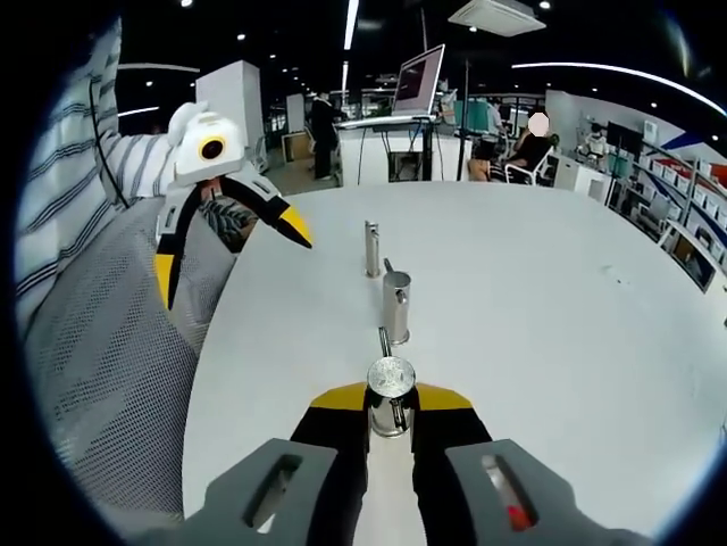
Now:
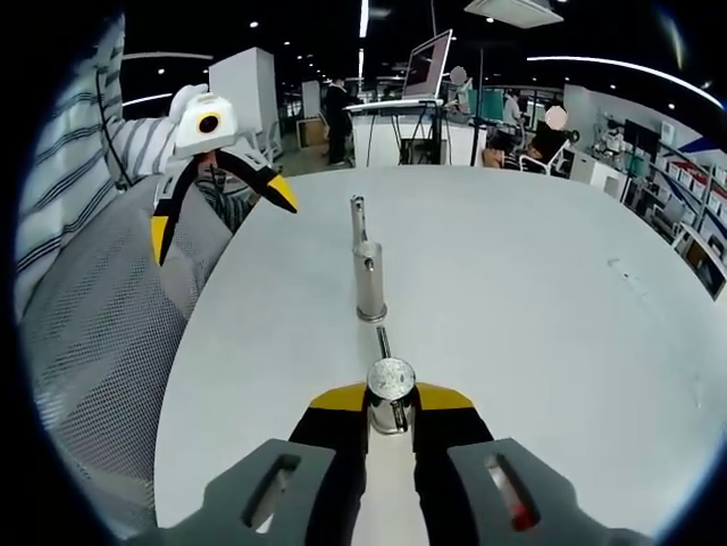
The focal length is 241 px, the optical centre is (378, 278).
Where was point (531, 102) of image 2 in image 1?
[513, 110]
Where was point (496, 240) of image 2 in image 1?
[497, 257]
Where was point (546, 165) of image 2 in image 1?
[532, 172]
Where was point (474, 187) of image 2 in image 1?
[469, 203]
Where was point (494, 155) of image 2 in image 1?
[480, 165]
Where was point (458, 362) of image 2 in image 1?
[478, 375]
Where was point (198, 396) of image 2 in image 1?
[224, 428]
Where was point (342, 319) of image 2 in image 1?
[365, 342]
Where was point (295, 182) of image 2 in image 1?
[292, 201]
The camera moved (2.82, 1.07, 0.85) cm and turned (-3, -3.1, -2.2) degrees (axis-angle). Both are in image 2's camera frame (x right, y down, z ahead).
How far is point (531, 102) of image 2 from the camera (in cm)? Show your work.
In image 1: (513, 110)
Lens distortion: too large to triangulate
Depth by eye ≈ 278.5 cm
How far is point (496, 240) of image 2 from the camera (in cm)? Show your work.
In image 1: (497, 257)
Lens distortion: too large to triangulate
Depth by eye ≈ 28.7 cm
